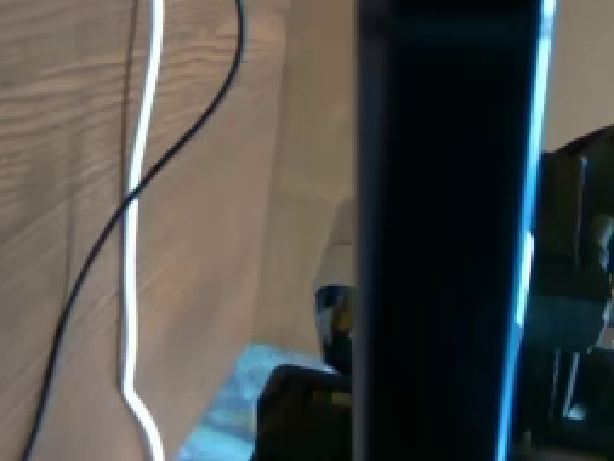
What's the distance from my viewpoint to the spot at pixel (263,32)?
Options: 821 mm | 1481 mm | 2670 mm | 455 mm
821 mm
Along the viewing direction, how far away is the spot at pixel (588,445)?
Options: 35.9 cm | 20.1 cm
20.1 cm
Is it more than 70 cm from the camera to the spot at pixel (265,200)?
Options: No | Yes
Yes
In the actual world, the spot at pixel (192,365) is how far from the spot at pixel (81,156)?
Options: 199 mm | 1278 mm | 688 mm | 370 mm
370 mm
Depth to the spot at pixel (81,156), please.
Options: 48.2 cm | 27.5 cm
48.2 cm
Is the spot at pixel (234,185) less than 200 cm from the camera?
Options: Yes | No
Yes
